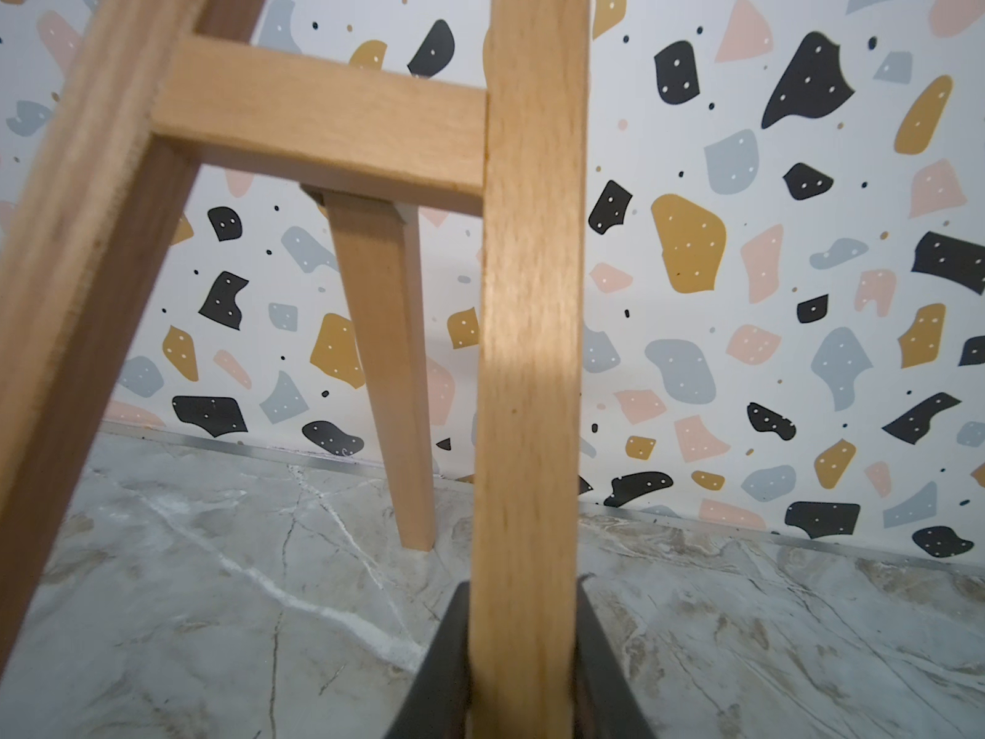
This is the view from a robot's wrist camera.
How much approach distance remains between the fingertips and the slat at 316,121?
Answer:
Approx. 2.5 cm.
Exercise: find the lateral displacement from the fingertips to the slat at 316,121.
Answer:
My estimate is 3.9 cm to the left.
Vertical misalignment, gripper frame, to the slat at 316,121: how much and which way?
Answer:
Move 9.1 cm up.
